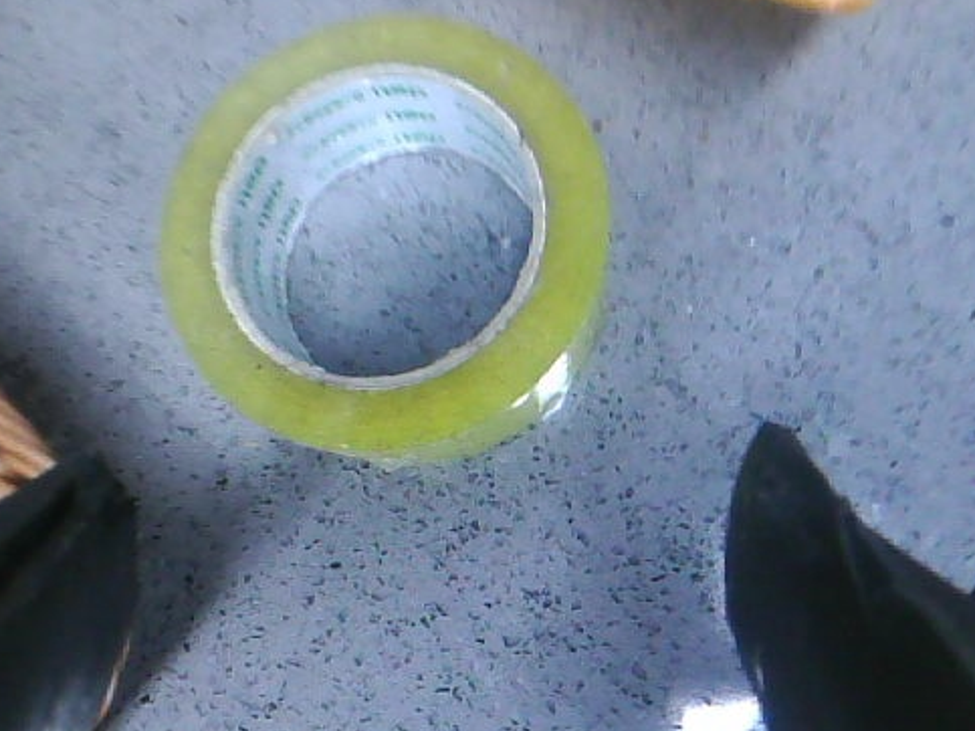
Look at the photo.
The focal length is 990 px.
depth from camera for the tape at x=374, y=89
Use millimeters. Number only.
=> 254
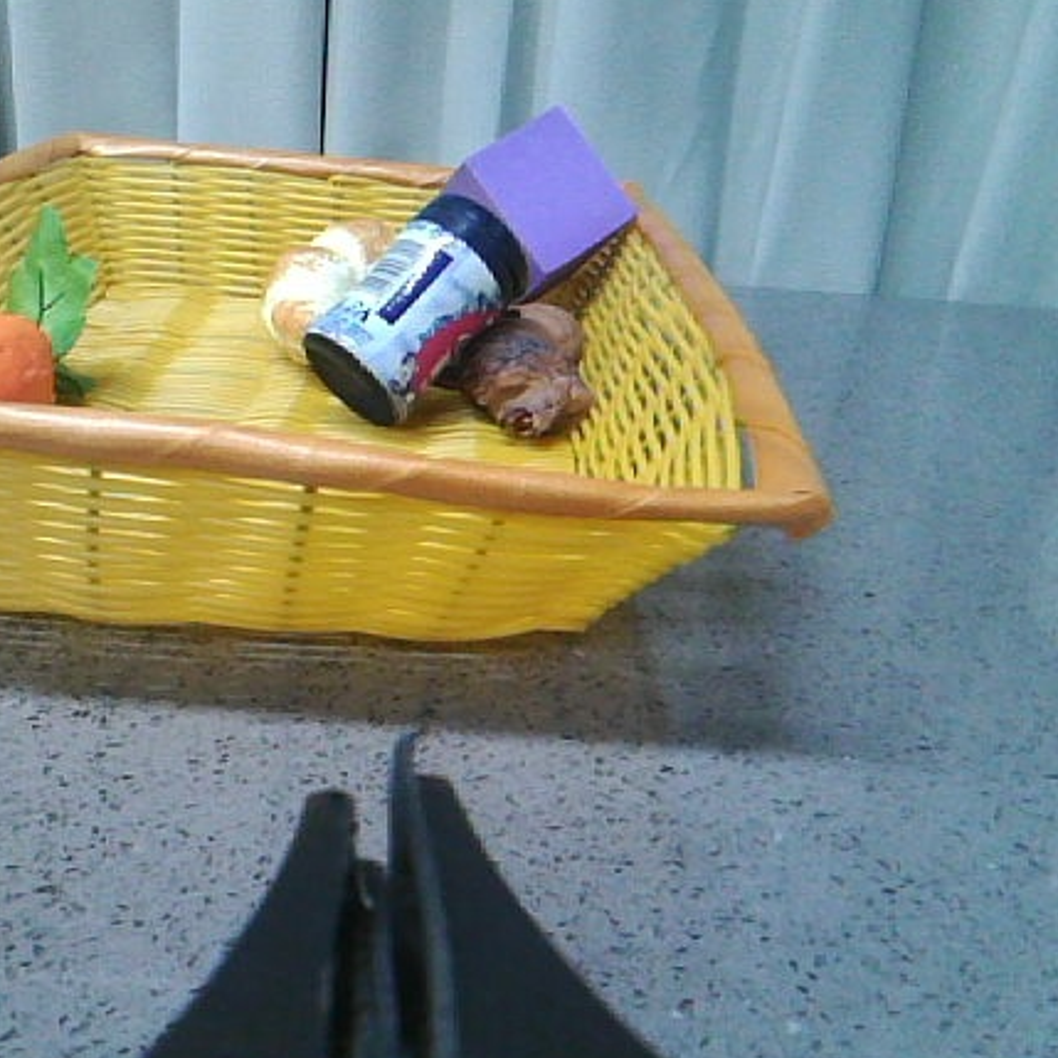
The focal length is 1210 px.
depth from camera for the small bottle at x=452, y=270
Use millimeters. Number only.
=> 428
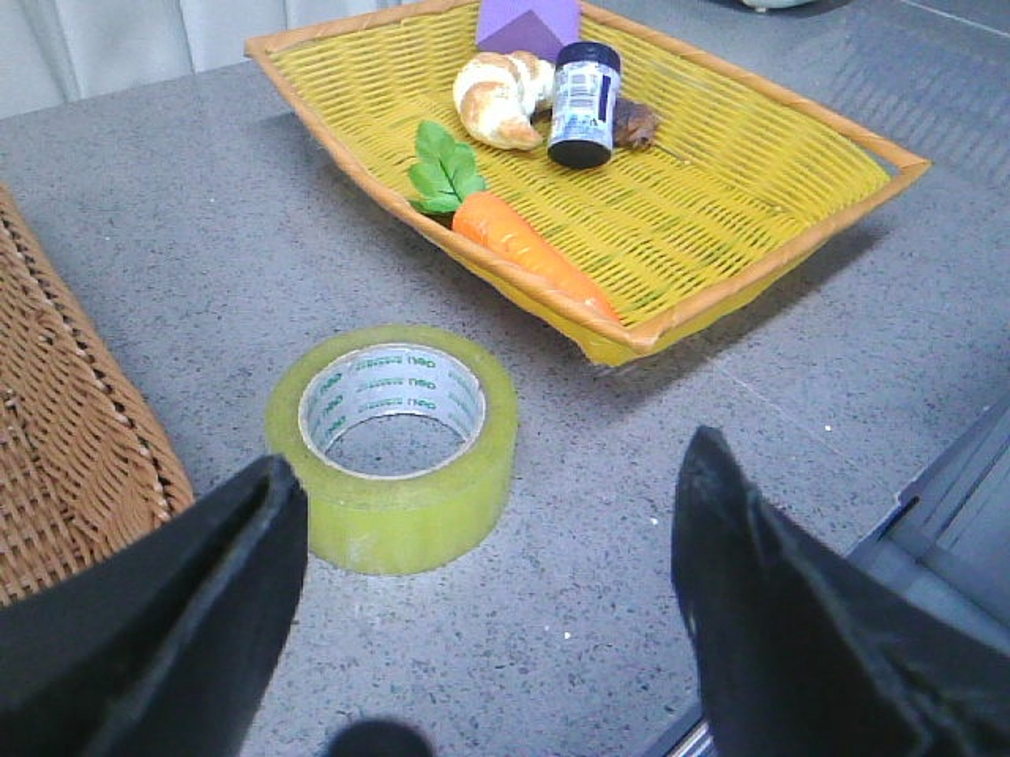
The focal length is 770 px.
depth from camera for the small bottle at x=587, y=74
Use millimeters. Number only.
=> 548
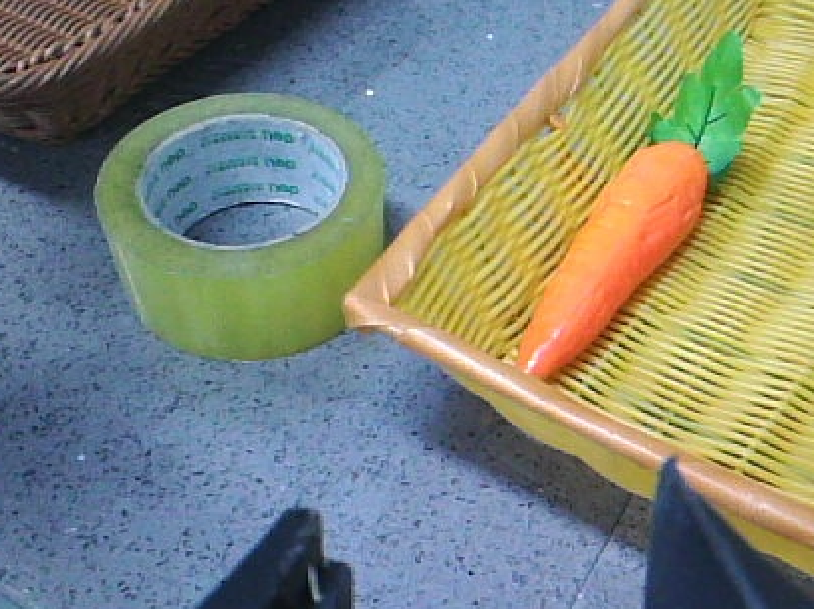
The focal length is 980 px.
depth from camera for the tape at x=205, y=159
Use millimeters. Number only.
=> 420
